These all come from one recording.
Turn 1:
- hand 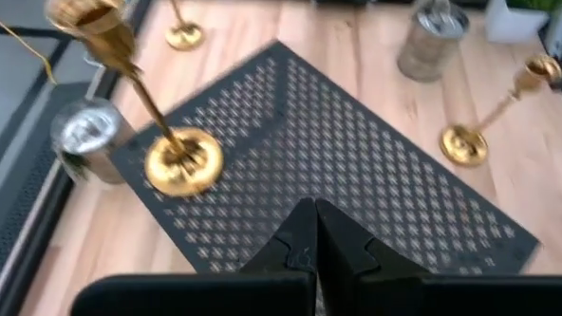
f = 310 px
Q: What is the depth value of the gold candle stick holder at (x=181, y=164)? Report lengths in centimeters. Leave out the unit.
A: 26.5
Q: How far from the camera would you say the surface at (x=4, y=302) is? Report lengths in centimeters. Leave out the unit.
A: 34.0
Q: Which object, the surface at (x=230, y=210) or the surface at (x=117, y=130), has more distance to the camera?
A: surface at (x=117, y=130)
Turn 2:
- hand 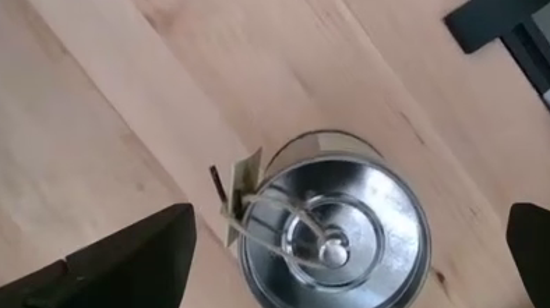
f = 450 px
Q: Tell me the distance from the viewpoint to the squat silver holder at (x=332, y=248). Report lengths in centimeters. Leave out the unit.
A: 16.5
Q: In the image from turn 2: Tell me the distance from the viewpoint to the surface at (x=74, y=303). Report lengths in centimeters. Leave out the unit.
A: 6.6
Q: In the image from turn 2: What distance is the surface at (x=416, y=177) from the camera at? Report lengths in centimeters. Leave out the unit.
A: 25.8
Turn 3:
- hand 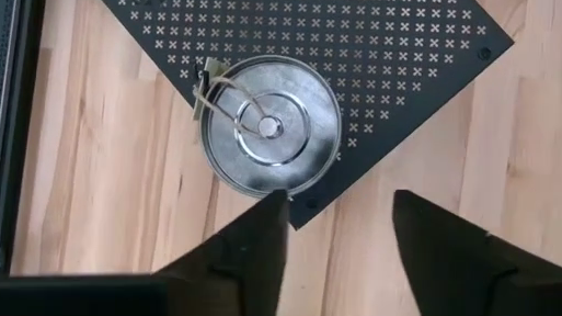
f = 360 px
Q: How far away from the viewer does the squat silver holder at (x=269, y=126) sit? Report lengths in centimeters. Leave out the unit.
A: 18.5
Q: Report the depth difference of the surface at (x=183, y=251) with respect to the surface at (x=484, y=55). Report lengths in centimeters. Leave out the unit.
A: 18.2
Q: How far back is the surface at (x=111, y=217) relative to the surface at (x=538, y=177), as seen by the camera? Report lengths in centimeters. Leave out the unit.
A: 7.6
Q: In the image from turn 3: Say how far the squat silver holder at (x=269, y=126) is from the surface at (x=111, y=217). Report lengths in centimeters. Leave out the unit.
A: 34.0
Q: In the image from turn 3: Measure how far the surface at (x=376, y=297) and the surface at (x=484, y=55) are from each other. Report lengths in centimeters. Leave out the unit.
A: 28.1
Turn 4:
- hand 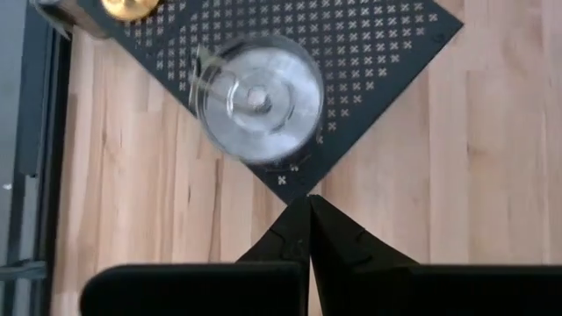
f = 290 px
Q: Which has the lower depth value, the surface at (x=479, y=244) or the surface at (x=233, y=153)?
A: surface at (x=233, y=153)
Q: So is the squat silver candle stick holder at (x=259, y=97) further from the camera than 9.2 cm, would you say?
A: yes
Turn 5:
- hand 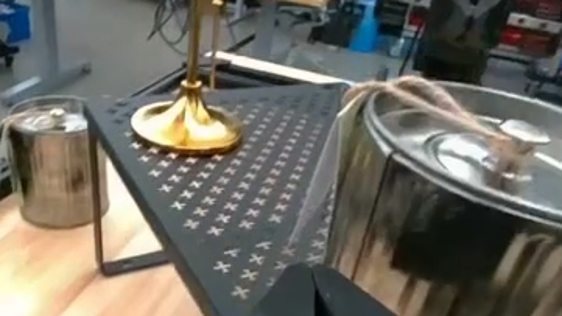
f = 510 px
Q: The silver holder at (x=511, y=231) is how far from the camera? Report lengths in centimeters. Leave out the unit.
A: 9.3
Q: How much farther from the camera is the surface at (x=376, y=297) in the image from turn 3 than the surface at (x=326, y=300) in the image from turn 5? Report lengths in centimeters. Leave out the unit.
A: 31.6
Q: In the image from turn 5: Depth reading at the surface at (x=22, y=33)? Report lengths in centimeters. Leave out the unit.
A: 348.2
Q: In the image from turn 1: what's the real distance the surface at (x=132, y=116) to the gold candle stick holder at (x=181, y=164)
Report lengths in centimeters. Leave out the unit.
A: 26.2
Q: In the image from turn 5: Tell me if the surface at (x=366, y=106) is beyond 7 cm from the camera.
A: yes
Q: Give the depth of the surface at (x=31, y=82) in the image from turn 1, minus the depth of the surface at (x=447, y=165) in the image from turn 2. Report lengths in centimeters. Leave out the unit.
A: 140.7
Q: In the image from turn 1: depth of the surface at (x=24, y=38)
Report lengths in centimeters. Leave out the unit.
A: 182.2
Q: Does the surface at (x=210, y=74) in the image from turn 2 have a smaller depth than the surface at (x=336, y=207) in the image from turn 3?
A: yes
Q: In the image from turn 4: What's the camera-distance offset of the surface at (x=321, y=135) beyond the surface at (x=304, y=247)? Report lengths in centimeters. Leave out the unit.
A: 18.1
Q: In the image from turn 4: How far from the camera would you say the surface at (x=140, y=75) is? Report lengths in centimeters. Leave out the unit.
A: 42.3
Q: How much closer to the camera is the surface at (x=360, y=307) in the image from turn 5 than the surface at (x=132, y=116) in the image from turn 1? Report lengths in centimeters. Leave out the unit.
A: 39.4
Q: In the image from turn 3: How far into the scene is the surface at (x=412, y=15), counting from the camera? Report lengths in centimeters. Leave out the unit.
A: 25.9
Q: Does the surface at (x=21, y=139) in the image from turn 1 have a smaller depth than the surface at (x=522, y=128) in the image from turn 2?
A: no
